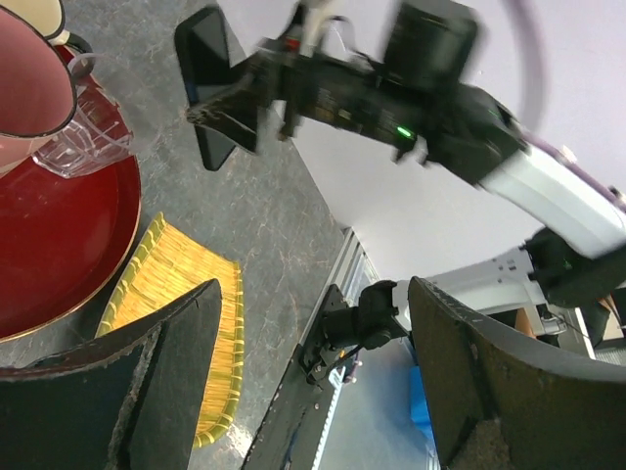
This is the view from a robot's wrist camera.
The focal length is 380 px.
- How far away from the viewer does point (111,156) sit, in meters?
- About 0.340 meters
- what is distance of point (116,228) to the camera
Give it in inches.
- About 14.7 inches
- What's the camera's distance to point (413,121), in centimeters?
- About 31.5 centimeters
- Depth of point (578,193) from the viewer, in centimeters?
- About 36.5 centimeters
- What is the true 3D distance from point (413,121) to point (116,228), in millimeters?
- About 295 millimeters
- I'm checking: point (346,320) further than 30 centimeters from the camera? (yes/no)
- Yes
